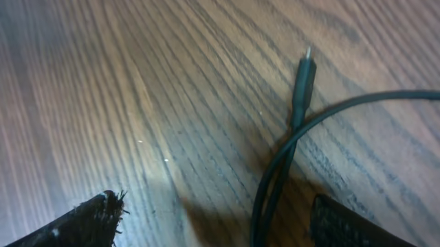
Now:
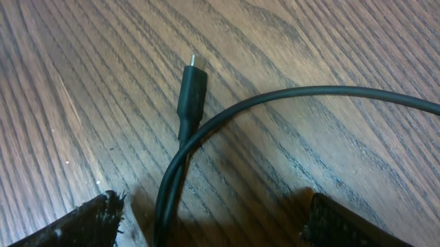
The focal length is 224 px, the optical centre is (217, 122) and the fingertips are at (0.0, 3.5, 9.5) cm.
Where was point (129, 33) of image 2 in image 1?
[198, 30]
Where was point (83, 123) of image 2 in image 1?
[155, 109]
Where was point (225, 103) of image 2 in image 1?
[285, 98]
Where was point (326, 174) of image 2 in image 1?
[379, 168]
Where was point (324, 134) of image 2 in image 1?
[379, 131]
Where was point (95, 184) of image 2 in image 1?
[163, 162]
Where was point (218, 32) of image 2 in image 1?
[280, 32]
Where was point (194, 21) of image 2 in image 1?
[257, 21]
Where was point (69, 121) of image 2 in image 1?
[143, 106]
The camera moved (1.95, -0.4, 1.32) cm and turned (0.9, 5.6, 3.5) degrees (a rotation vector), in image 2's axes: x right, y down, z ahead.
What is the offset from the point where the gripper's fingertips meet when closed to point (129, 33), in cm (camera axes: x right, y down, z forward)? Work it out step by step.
Match in image 1: (198, 30)
Lens distortion: small
With the camera's turn undone = (198, 30) rotated by (-0.9, -5.6, -3.5) degrees = (170, 35)
Disparity in x = 170 - 129 = 41 px
Pixels from centre = 170 - 217 = -47 px
Depth = (focal length * move right - pixels from centre * move ahead) / disparity = (224 * 1.95 - (-47) * 1.32) / 41 = (436.8 - (-62.04)) / 41 = 498.84 / 41 = 12.2 cm
Right of the camera = (x - centre x) * depth / focal length = (129 - 217) * 12.2 / 224 = -4.8 cm
Down from the camera = (y - centre y) * depth / focal length = (33 - 122) * 12.2 / 224 = -4.8 cm
From the fingertips = (right, down, depth) - fingertips = (-4.8, -4.8, 12.2) - (0.0, 3.5, 9.5) = (-4.8, -8.3, 2.7) cm
Is that point where the fingertips would close? no
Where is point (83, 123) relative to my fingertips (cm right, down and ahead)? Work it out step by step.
Match in image 1: (155, 109)
Lens distortion: small
With the camera's turn undone = (155, 109) rotated by (-0.9, -5.6, -3.5) degrees = (130, 117)
Disparity in x = 130 - 83 = 47 px
Pixels from centre = 130 - 217 = -87 px
Depth = (focal length * move right - pixels from centre * move ahead) / disparity = (224 * 1.95 - (-87) * 1.32) / 47 = (436.8 - (-114.84)) / 47 = 551.64 / 47 = 11.7 cm
Right of the camera = (x - centre x) * depth / focal length = (83 - 217) * 11.7 / 224 = -7.0 cm
Down from the camera = (y - centre y) * depth / focal length = (123 - 122) * 11.7 / 224 = 0.1 cm
From the fingertips = (right, down, depth) - fingertips = (-7.0, 0.1, 11.7) - (0.0, 3.5, 9.5) = (-7.0, -3.4, 2.2) cm
Is that point where the fingertips would close? no
